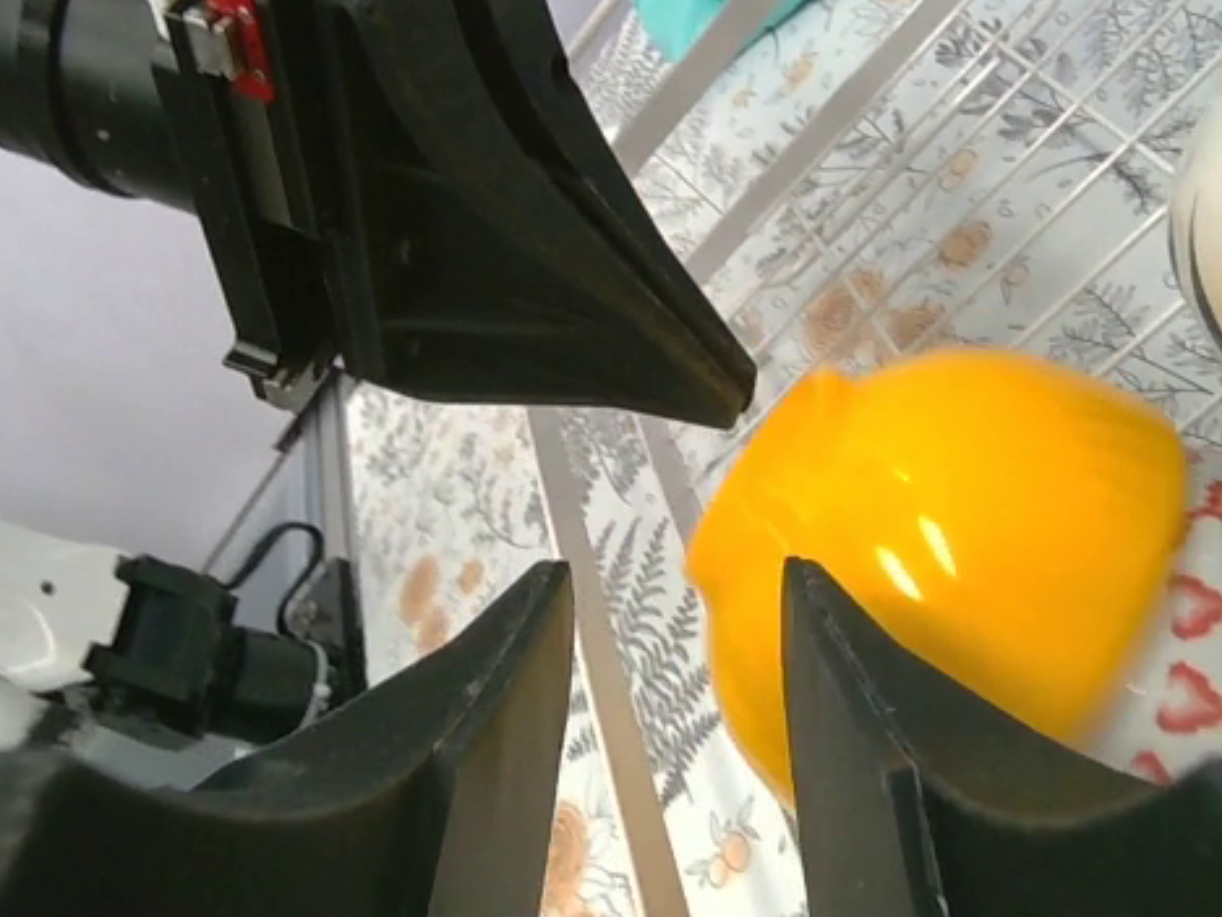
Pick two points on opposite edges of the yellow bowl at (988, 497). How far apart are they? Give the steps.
True size ≈ 8.9 cm
Edge pixels: (709, 606), (1181, 504)
Apparent size = √((1181 − 709)² + (606 − 504)²) = 483 px
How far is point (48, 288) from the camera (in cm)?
71.9
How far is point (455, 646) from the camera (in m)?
0.108
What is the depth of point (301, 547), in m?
0.743
